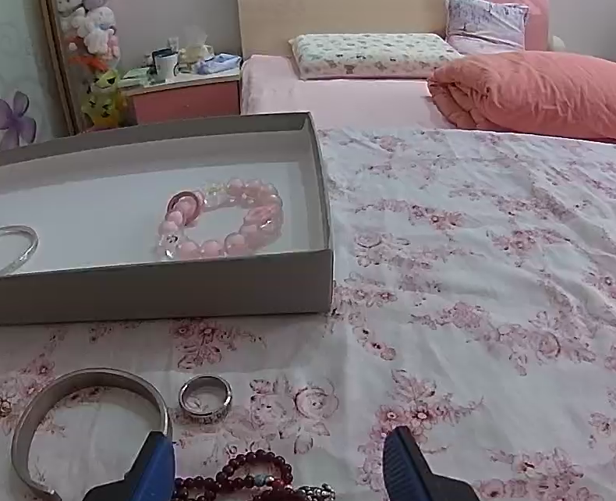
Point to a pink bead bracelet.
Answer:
(224,218)

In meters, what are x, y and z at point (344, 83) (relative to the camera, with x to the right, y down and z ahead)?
(0.134, -0.603, 1.665)

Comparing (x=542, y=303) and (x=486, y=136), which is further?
(x=486, y=136)

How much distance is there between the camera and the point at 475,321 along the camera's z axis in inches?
8.67

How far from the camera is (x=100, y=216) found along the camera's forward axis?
1.040ft

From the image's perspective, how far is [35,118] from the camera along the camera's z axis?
5.815ft

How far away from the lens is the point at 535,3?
6.488ft

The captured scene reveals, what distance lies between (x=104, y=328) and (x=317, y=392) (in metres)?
0.113

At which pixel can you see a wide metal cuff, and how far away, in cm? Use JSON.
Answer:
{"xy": [83, 428], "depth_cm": 17.1}

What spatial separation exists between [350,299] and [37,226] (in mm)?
234

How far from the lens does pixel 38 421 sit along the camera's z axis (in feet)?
0.565

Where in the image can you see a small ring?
[205, 397]

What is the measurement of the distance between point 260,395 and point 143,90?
1.903m

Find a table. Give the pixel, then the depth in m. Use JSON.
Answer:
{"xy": [554, 296], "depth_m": 0.234}

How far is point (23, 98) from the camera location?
5.457ft

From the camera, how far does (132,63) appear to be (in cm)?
208.3

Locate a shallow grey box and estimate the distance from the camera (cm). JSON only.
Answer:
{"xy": [94, 292], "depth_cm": 21.0}

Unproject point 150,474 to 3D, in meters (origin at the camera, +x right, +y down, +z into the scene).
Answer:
(-0.034, 0.048, 0.093)

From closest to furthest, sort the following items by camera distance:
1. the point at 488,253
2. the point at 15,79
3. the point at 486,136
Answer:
the point at 488,253 → the point at 486,136 → the point at 15,79

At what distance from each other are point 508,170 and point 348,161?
0.432ft

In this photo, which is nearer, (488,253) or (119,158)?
(488,253)

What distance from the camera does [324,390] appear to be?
18.8cm
